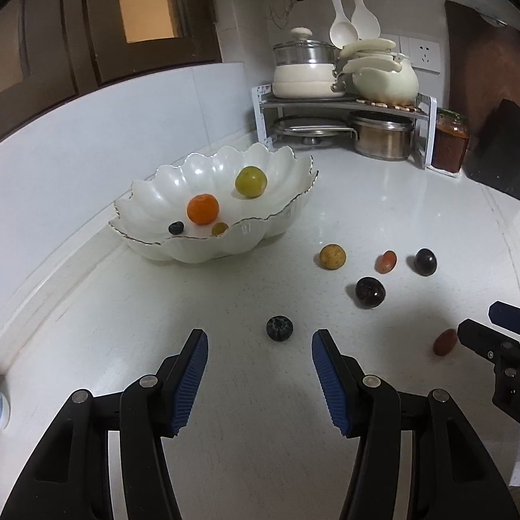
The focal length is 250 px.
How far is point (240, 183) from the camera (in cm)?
34.7
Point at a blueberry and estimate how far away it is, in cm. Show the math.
Position in the image: (279, 325)
Opposite edges: (266, 328), (293, 328)
Apparent span = 293 - 266 = 27 px
Actual span ~ 2.2 cm
Distance from the camera = focal length * actual span / apparent span = 250 * 2.2 / 27 = 20.4 cm
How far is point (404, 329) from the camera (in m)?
0.190
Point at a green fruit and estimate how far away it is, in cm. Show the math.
Position in the image: (252, 179)
Opposite edges: (238, 174), (264, 189)
Apparent span = sqrt((264 - 238)**2 + (189 - 174)**2) = 30 px
Actual span ~ 4.5 cm
Distance from the camera = focal length * actual span / apparent span = 250 * 4.5 / 30 = 37.5 cm
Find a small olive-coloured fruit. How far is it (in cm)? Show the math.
Position in the image: (332, 257)
Opposite edges: (332, 244), (332, 269)
Apparent span = 269 - 244 = 25 px
Actual span ~ 2.6 cm
Distance from the camera = focal length * actual span / apparent span = 250 * 2.6 / 25 = 26.0 cm
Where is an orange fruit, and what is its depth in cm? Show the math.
Position in the image: (203, 208)
Opposite edges: (187, 209), (219, 209)
Apparent span = 219 - 187 = 32 px
Actual span ~ 4.4 cm
Distance from the camera = focal length * actual span / apparent span = 250 * 4.4 / 32 = 34.4 cm
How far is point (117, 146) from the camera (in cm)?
30.4
